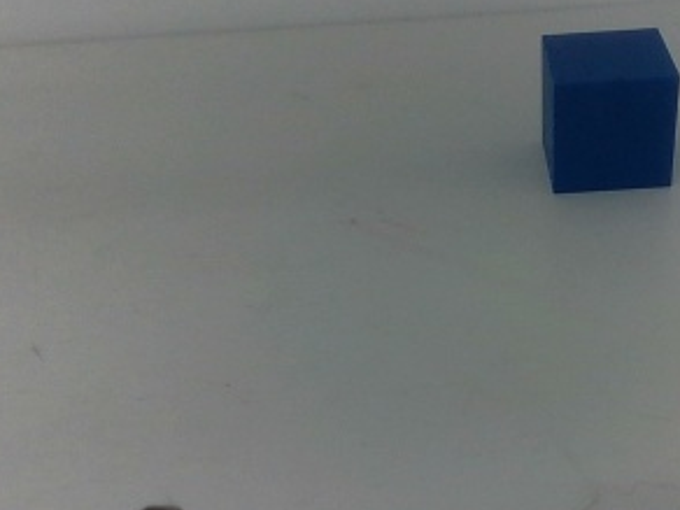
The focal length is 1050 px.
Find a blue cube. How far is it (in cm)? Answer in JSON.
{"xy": [611, 78], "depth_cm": 42.1}
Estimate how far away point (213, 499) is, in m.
0.314
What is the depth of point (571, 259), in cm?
40.9
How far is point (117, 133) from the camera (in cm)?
52.3
